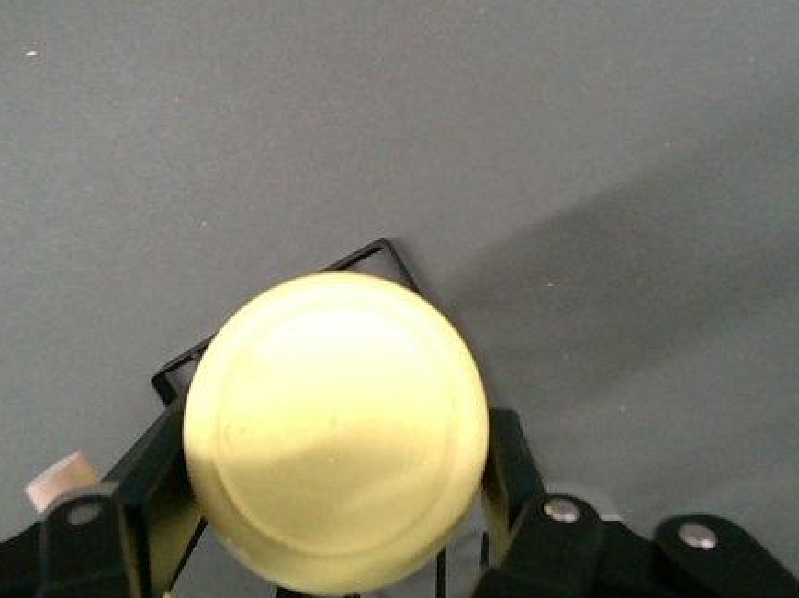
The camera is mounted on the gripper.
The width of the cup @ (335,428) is 0.061 m.
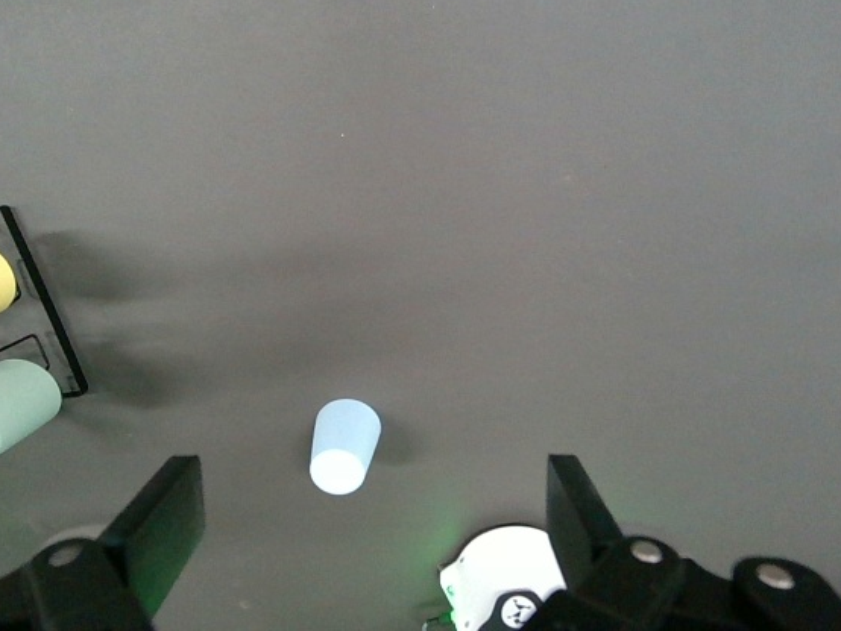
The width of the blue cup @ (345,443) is 0.068 m.
